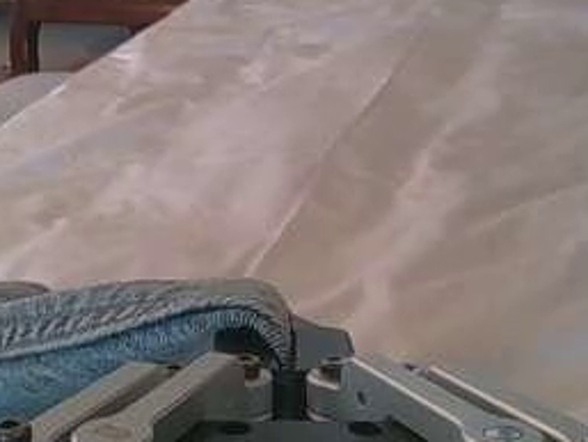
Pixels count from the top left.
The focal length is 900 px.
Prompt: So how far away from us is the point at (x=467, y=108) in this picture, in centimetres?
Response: 101.9 cm

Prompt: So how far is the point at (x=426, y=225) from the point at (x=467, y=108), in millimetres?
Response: 282 mm

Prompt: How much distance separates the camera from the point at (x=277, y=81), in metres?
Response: 1.132 m

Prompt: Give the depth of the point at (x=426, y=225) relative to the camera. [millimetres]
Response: 783 mm

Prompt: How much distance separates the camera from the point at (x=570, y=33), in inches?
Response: 47.7 in

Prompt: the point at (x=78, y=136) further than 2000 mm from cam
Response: no

